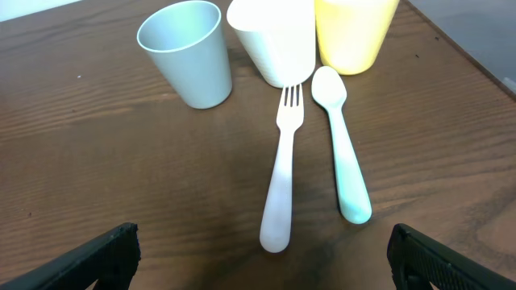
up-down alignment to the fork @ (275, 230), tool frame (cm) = down: 6.5
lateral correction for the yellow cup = right
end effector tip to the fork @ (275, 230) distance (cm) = 9.7
